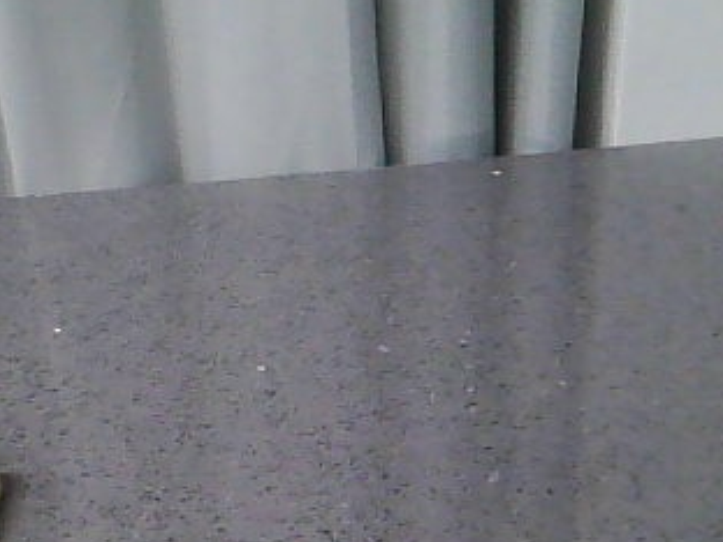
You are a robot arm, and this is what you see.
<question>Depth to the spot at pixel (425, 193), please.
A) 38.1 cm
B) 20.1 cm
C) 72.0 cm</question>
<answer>C</answer>
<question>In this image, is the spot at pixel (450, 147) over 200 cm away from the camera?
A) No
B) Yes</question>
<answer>A</answer>
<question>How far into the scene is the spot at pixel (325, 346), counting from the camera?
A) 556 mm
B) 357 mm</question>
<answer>A</answer>
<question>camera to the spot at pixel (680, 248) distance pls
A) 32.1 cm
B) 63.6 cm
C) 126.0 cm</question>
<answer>B</answer>
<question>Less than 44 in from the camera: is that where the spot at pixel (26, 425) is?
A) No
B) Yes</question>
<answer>B</answer>
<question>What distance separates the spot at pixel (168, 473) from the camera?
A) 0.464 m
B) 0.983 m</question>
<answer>A</answer>
